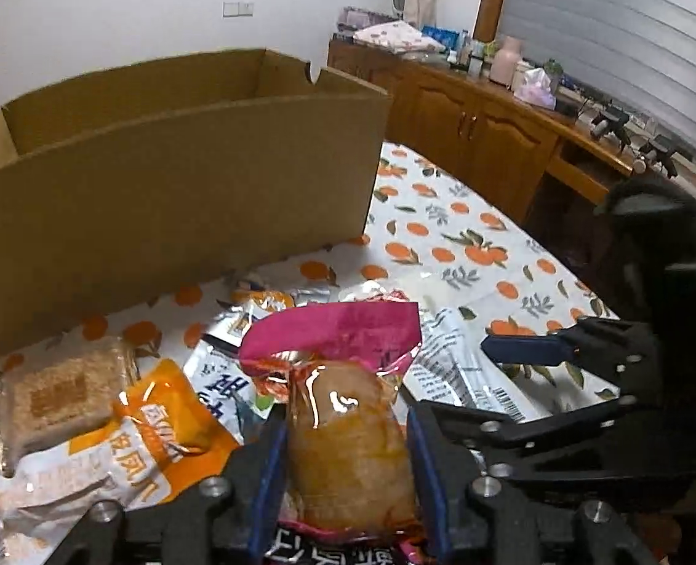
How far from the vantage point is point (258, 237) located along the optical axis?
254 mm

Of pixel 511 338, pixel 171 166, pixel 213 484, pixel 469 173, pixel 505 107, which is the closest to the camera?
pixel 213 484

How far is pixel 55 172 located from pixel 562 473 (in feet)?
0.835

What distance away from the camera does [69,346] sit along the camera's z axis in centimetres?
19.3

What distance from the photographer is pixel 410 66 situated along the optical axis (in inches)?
61.77

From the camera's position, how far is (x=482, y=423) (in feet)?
0.489

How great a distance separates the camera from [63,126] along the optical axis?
0.940ft

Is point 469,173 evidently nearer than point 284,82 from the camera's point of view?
No

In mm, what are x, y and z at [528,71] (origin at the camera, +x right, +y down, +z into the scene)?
(701, -852, 1201)

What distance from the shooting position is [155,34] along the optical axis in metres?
1.454

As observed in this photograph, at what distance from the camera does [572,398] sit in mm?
217

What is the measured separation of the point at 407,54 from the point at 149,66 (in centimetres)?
163.1

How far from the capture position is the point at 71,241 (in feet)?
0.557

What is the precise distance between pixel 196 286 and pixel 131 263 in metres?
0.054

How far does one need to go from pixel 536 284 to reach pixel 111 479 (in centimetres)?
33.6

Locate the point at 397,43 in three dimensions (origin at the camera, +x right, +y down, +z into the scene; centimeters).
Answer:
(23.5, -119.5, 159.4)

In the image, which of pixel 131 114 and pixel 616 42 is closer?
pixel 131 114

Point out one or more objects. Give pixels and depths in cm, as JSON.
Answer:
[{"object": "cracker pack", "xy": [63, 401], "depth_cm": 14.8}, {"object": "orange pack", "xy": [155, 438], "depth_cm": 13.5}, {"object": "pink snack pack", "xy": [346, 450], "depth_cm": 8.9}, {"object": "open cardboard box", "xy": [161, 178], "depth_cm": 18.3}]
